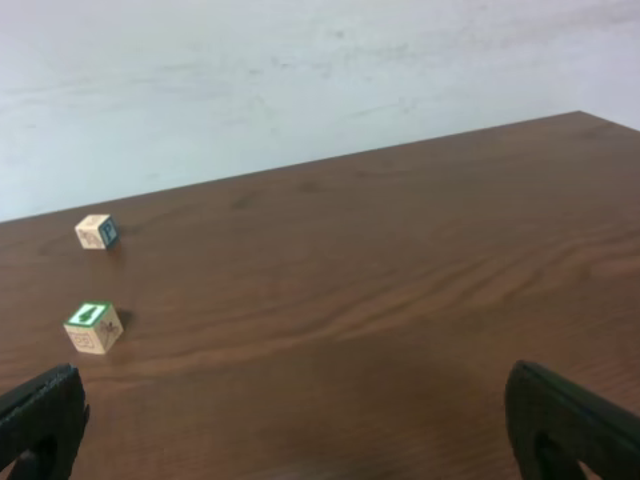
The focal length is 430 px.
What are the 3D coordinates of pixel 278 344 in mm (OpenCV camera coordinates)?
(-33, 82, 338)

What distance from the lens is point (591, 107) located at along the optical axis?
2.281 ft

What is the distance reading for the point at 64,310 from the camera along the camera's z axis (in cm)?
39.4

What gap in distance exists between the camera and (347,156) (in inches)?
25.02

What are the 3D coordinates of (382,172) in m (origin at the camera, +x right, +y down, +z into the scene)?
(0.081, -0.089, 0.581)

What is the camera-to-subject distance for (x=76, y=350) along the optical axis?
348mm

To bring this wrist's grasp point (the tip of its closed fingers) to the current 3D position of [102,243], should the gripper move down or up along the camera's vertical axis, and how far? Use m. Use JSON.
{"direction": "up", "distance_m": 0.031}

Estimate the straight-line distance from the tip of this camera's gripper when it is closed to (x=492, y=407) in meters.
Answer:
0.229

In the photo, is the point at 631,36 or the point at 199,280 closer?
the point at 199,280

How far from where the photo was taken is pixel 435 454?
257 mm

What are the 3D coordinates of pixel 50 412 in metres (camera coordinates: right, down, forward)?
(-0.054, 0.035, 0.082)

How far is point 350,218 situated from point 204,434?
0.923ft

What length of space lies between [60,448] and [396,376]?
0.815 ft

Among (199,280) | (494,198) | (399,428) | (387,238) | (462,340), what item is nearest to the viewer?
(399,428)

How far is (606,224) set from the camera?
1.430 ft

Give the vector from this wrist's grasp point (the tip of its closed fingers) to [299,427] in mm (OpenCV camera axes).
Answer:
(-6, 85, 182)

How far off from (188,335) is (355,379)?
0.144 meters

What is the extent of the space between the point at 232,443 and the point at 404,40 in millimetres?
534

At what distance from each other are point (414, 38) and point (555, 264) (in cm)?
36.1

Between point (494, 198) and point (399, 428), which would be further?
point (494, 198)

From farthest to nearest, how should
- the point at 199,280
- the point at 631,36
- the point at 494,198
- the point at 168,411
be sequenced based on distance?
the point at 631,36 → the point at 494,198 → the point at 199,280 → the point at 168,411

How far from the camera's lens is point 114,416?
0.955ft

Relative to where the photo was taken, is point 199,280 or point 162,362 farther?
point 199,280

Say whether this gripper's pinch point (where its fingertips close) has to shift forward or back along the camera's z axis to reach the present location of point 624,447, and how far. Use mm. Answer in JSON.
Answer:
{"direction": "back", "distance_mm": 31}

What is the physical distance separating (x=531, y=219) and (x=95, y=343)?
1.401ft

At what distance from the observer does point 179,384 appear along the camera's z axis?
1.023ft

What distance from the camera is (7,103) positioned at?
0.517m
